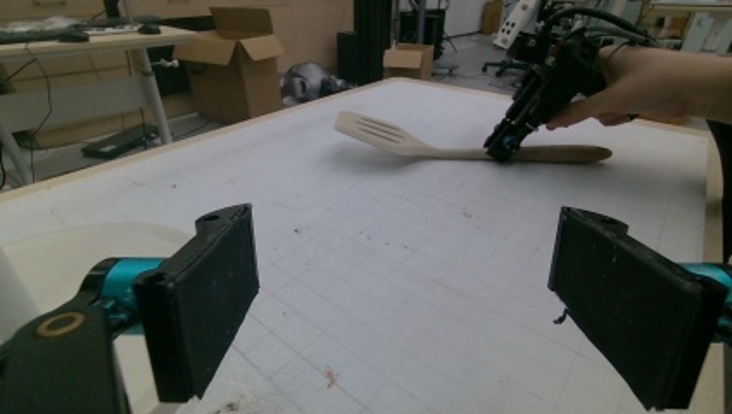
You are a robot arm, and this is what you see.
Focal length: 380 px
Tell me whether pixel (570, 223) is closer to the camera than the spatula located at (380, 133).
yep
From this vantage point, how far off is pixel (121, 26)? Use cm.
It's roughly 150.2cm from the lens.
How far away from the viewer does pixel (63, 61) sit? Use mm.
Pixel (63, 61) sits about 1714mm away.
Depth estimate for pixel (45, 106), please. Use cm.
Depth: 155.8cm.
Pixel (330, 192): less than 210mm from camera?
nope
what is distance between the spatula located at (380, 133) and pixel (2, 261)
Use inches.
Estimated: 12.7in.
